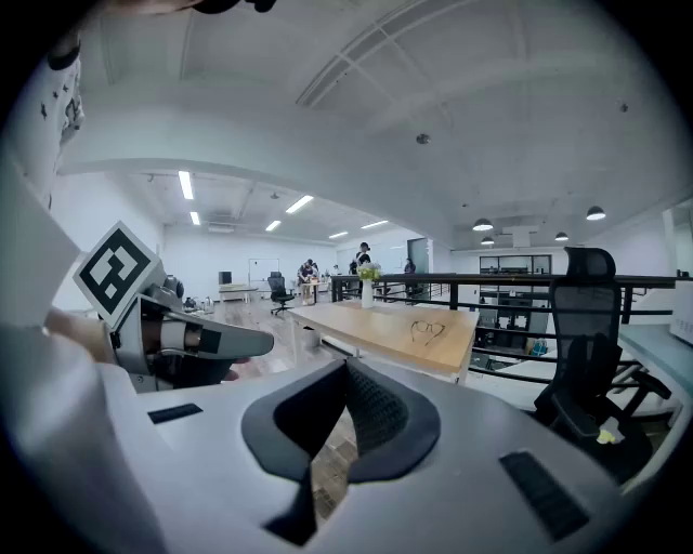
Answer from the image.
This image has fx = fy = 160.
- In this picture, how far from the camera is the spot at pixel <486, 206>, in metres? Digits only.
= 4.003
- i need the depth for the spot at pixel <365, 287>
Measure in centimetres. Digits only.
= 132.4
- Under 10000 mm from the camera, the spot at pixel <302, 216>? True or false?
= true
